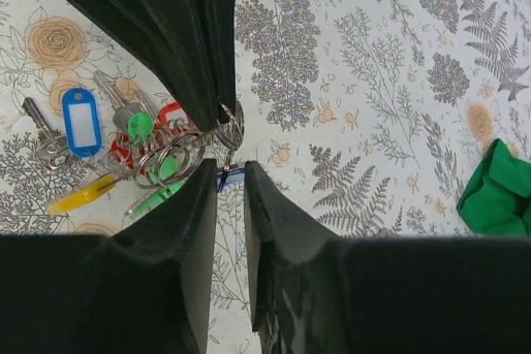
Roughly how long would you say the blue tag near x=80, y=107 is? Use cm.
4.8
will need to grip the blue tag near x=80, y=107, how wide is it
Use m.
0.021
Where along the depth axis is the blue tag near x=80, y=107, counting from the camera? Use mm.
277
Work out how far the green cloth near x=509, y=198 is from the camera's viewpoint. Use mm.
415
